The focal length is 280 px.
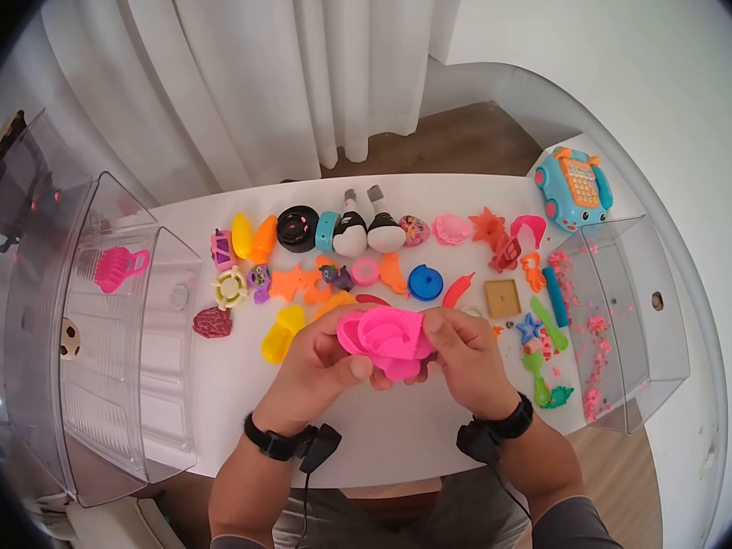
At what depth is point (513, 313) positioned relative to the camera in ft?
1.23

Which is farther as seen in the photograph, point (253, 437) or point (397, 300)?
point (397, 300)

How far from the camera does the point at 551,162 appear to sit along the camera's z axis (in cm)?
40.7

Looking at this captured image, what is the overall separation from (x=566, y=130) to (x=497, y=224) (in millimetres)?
1357

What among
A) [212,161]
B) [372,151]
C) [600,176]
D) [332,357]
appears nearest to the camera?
[332,357]

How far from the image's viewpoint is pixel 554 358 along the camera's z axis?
352mm

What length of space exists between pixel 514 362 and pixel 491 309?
3.47 inches

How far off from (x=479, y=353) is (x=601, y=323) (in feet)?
1.02

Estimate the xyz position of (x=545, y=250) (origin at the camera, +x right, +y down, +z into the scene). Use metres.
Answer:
(0.305, -0.041, 0.409)

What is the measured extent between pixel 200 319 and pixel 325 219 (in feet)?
0.79

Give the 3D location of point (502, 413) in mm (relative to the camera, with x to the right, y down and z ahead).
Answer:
(140, 146, 240)

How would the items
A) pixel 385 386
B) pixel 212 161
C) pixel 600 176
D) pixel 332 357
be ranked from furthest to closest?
pixel 212 161 > pixel 600 176 > pixel 332 357 > pixel 385 386

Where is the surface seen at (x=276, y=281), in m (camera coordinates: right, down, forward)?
(-0.129, 0.011, 0.391)

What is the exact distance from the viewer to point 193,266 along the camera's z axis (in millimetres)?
397

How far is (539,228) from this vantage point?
0.39 metres

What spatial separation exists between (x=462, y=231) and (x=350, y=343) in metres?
0.27

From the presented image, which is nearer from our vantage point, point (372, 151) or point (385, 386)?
point (385, 386)

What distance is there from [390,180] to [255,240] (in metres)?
0.24

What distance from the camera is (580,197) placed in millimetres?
365

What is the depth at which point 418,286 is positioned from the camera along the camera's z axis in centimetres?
38.3

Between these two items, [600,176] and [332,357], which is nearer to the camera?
[332,357]

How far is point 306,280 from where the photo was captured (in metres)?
0.39

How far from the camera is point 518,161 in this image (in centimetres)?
126.8
